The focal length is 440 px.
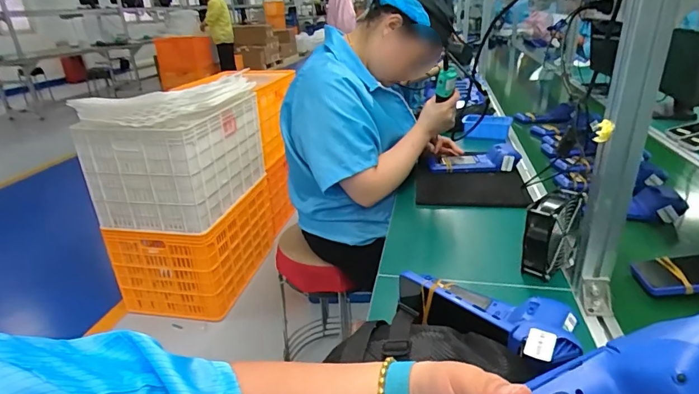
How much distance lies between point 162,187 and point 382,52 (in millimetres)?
911

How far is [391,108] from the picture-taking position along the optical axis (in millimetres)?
1071

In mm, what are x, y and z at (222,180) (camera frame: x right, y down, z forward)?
(-485, -63, 1674)

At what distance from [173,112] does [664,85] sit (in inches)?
64.21

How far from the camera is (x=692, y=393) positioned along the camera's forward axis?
0.741ft

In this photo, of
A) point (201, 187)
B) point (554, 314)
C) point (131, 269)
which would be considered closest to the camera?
point (554, 314)

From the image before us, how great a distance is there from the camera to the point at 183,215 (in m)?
1.55

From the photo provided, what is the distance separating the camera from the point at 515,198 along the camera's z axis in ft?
3.33

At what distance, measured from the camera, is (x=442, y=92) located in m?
1.00

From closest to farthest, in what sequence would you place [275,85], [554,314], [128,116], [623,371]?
1. [623,371]
2. [554,314]
3. [128,116]
4. [275,85]

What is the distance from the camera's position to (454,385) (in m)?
0.29

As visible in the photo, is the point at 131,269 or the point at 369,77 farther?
the point at 131,269

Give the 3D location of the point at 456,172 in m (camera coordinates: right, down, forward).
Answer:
(0.272, -0.063, 1.114)

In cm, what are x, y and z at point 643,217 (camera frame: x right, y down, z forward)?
(58.5, 4.1, 87.3)

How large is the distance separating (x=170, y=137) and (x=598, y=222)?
1.26m

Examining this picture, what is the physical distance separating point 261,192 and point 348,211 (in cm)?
108.4

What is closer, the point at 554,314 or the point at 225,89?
the point at 554,314

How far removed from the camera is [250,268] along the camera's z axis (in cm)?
203.2

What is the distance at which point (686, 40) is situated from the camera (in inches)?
52.06

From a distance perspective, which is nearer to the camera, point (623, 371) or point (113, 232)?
point (623, 371)

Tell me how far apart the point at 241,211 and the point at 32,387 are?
1.62m

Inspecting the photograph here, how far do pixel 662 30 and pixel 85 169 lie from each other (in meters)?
1.67

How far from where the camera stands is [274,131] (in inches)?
85.84
